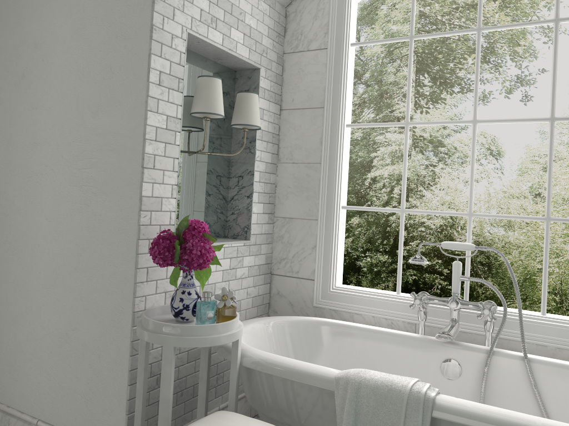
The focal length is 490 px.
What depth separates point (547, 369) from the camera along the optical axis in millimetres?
2239

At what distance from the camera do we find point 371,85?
8.42 meters

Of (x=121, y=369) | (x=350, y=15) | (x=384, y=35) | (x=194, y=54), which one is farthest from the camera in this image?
(x=384, y=35)

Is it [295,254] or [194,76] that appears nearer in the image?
[194,76]

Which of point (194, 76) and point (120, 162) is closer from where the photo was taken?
point (120, 162)

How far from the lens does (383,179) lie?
27.0ft

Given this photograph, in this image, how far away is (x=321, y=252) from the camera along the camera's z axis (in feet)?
10.3

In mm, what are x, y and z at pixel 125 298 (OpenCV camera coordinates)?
(-740, 497, 2296)

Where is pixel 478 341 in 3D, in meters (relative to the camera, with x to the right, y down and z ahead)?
(1.04, 0.81, 2.66)

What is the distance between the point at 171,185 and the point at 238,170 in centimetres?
75

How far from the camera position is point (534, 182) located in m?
7.12

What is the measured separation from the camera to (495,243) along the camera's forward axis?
734 cm

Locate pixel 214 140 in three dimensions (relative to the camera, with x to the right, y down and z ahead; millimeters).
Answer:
(-429, -319, 3031)

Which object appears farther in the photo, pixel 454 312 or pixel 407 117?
pixel 407 117

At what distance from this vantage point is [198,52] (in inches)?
112

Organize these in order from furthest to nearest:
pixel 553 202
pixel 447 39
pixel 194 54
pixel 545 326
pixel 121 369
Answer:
1. pixel 447 39
2. pixel 553 202
3. pixel 194 54
4. pixel 545 326
5. pixel 121 369

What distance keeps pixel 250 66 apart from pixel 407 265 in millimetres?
5723

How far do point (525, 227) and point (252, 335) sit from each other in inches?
231

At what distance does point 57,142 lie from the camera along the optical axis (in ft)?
8.52

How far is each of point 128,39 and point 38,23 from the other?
29.2 inches

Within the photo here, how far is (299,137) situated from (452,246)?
4.01ft

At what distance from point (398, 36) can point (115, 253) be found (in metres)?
7.10

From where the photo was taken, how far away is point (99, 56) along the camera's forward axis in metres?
2.47
